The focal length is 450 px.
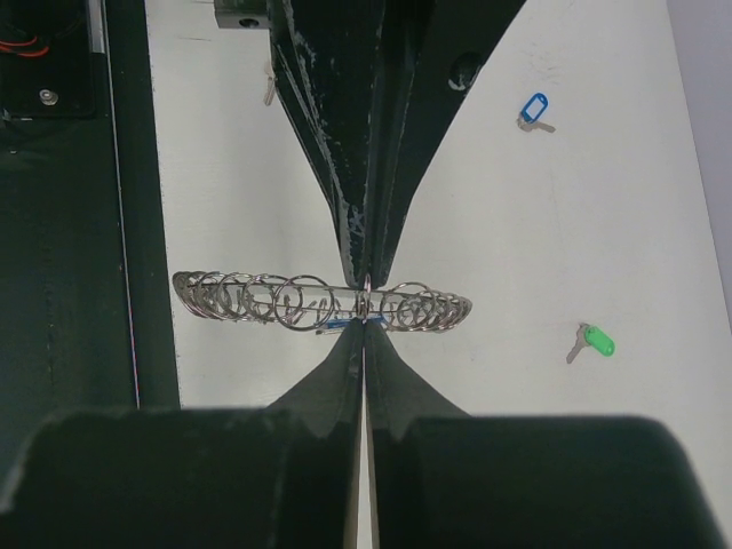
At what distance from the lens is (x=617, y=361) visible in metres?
0.546

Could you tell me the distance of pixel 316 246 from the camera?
0.456m

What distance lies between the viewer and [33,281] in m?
0.379

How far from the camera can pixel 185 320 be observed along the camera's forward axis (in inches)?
16.29

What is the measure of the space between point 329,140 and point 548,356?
1.569ft

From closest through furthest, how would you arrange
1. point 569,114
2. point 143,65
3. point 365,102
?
point 365,102 < point 143,65 < point 569,114

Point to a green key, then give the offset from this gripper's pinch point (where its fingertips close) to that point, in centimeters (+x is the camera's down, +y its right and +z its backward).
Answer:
(595, 340), offset (5.4, 27.4, -38.2)

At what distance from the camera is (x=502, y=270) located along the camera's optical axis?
0.514 meters

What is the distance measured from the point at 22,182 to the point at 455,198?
1.376ft

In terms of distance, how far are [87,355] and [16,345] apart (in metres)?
0.054

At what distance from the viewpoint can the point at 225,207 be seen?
435mm

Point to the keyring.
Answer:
(300, 300)

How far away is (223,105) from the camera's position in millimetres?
446

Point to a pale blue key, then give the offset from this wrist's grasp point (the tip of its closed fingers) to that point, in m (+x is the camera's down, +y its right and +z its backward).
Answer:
(532, 110), offset (-0.227, 0.205, -0.397)

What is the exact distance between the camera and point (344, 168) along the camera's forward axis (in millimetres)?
121

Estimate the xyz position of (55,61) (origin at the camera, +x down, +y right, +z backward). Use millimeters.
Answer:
(-198, -282, -399)

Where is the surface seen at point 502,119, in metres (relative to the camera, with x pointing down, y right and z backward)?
(-0.195, 0.164, -0.539)

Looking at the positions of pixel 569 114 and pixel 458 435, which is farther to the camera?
pixel 569 114

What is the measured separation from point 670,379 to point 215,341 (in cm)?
55.6

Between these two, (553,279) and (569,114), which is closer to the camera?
(553,279)
